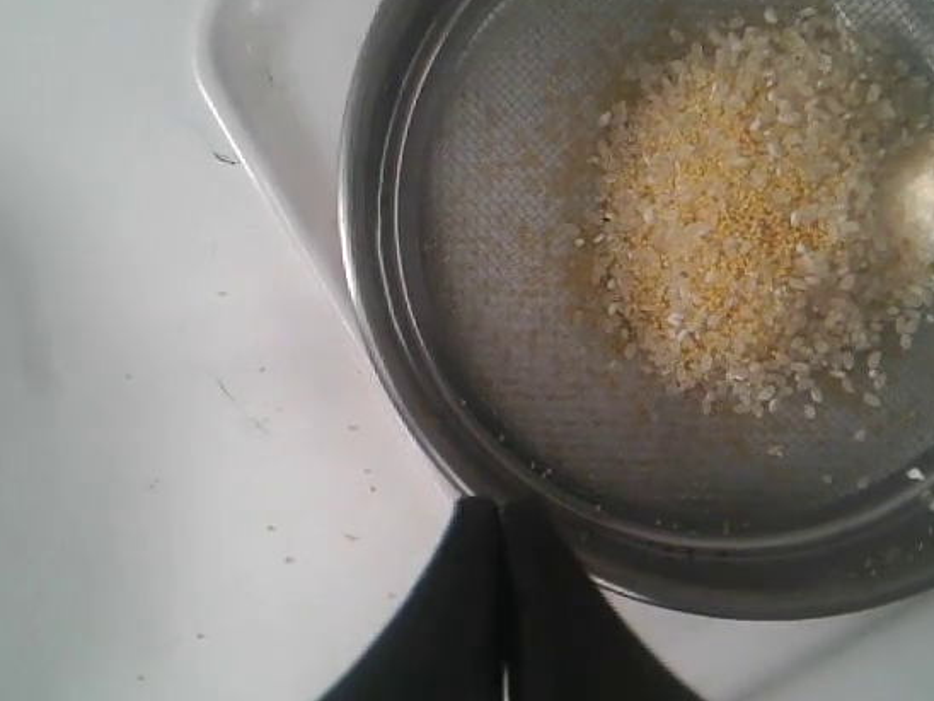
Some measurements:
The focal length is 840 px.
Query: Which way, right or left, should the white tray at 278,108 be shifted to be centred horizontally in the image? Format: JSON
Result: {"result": "right"}
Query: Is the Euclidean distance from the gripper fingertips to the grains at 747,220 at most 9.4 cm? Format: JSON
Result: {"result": false}
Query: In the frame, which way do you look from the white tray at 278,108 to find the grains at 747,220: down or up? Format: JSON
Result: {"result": "down"}
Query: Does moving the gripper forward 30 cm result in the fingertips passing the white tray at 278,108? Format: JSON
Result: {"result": true}
